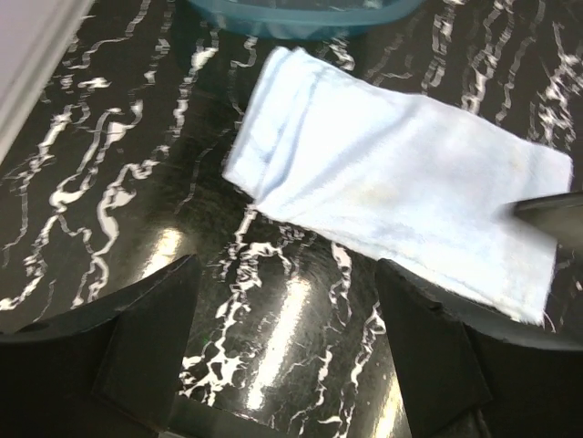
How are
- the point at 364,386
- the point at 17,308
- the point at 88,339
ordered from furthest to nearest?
the point at 364,386 > the point at 17,308 > the point at 88,339

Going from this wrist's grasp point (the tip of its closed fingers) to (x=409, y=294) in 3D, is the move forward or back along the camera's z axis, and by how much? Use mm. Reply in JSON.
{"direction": "back", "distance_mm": 37}

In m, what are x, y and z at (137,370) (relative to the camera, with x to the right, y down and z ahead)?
(-0.040, 0.038, 0.090)

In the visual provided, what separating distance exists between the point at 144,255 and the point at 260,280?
0.359ft

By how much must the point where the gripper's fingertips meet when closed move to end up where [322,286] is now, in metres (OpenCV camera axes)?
(0.032, 0.044, 0.203)

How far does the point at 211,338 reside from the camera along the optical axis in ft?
1.08

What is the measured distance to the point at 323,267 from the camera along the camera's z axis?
13.92 inches

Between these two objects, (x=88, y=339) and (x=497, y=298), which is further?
(x=497, y=298)

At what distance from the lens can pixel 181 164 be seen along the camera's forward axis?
13.20 inches

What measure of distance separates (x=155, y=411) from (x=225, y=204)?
9.81 inches

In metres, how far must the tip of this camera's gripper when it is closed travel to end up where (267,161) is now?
0.19

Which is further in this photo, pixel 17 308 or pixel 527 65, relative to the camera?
pixel 527 65

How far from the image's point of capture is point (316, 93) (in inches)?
14.03

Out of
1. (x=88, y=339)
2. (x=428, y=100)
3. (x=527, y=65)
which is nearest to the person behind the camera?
(x=88, y=339)

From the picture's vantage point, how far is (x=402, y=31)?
390 mm

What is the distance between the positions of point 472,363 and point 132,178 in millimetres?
321

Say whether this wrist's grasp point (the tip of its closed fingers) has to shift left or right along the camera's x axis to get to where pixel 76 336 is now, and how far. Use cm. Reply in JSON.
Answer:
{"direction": "left", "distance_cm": 4.0}

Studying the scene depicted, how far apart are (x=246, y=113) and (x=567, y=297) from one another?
1.356ft

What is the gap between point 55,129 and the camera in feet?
1.04

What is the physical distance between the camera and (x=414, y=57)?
390 millimetres

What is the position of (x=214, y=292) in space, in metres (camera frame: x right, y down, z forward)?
(-0.073, 0.065, 0.332)

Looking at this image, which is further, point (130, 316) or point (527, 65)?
point (527, 65)

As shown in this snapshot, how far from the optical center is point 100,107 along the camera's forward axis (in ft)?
1.07

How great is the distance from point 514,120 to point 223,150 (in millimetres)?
334

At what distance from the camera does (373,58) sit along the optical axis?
14.98 inches

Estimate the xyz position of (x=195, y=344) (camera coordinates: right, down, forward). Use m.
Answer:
(-0.090, 0.112, 0.326)

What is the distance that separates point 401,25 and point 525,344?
1.355 ft
